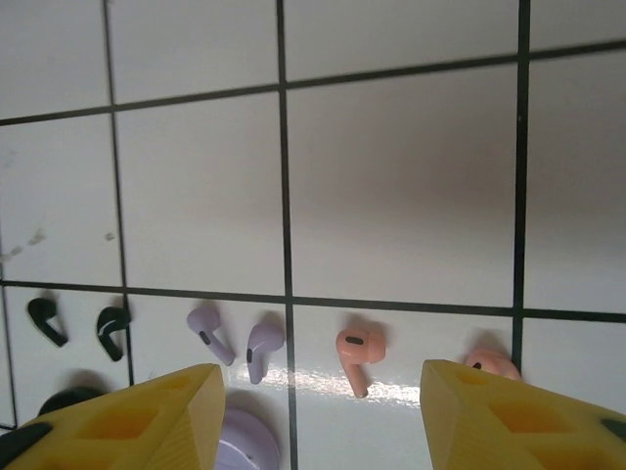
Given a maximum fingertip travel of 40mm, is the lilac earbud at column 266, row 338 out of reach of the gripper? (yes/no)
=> yes
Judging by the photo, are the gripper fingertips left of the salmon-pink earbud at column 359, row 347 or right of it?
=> left
